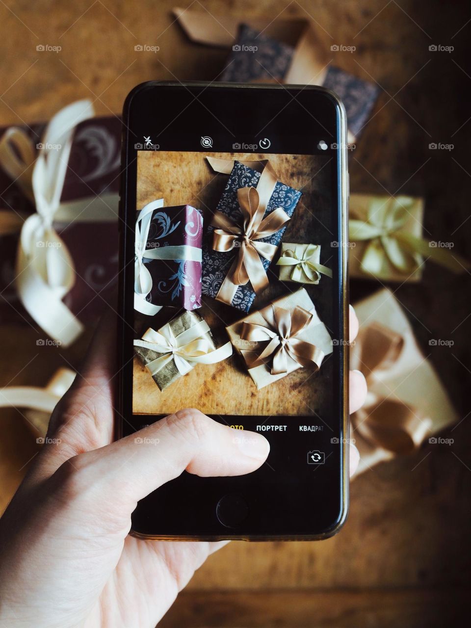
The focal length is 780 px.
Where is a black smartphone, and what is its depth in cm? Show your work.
Position in the image: (237, 298)
Edge pixels: (224, 85), (255, 537)
Apparent size = sqrt((255 - 224)^2 + (537 - 85)^2) = 453 px
True size: about 14.0 cm
Distance from the camera = focal length * true size / apparent size = 780 * 14.0 / 453 = 24.1 cm
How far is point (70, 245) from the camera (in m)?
0.30
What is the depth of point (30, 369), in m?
0.30
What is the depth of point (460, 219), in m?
0.30
